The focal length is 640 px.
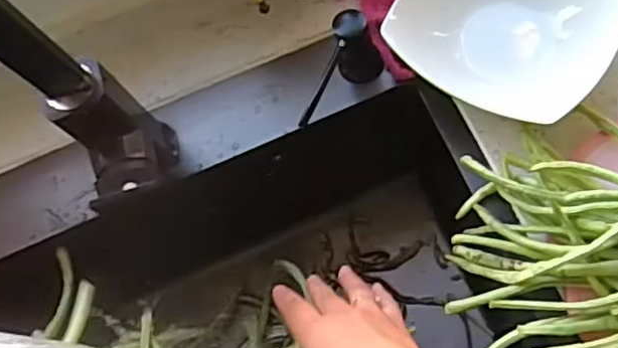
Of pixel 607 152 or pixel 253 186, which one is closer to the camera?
pixel 607 152

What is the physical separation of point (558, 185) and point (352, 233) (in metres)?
0.281

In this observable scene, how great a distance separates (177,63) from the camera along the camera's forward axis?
581 mm

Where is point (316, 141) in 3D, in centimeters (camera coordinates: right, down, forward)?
(1.0, -3.5, 68.4)

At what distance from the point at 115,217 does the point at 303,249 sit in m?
0.185

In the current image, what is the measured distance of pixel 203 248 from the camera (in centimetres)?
67.3

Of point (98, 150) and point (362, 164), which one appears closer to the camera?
point (98, 150)

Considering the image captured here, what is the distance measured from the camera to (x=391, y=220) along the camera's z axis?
681 mm

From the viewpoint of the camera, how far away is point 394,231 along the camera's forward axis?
2.222 ft

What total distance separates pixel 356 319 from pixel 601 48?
10.28 inches

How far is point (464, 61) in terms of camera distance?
47.5cm

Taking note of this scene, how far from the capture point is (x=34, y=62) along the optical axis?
0.417 meters

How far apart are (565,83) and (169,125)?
321mm

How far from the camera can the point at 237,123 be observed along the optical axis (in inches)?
21.53

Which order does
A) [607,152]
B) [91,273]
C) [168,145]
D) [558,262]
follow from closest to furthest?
[558,262] → [607,152] → [168,145] → [91,273]

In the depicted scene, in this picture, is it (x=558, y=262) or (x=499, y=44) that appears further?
(x=499, y=44)

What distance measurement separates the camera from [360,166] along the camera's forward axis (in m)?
0.690

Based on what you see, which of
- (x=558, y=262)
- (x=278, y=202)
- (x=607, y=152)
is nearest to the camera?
(x=558, y=262)

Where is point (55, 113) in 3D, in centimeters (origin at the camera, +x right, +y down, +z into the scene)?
(-16.2, -4.1, 44.6)

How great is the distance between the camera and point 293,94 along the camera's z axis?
545 millimetres

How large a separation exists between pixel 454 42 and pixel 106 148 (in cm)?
26.6

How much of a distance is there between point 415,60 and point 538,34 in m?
0.098

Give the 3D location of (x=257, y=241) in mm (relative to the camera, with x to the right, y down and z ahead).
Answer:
(-51, 70, 687)
